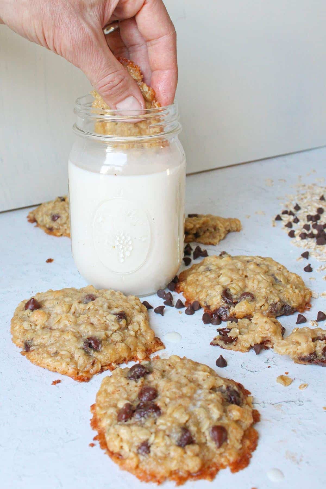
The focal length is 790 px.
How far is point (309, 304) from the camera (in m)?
0.545
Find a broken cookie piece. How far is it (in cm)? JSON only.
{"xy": [250, 334], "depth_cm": 50.3}
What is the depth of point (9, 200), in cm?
69.3
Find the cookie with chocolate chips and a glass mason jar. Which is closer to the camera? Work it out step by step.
Cookie with chocolate chips: at (174, 421), depth ~ 42.7 cm
Glass mason jar: at (127, 196), depth ~ 51.0 cm
Comparison: 42.7 < 51.0
Closer: cookie with chocolate chips
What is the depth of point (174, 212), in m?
0.535
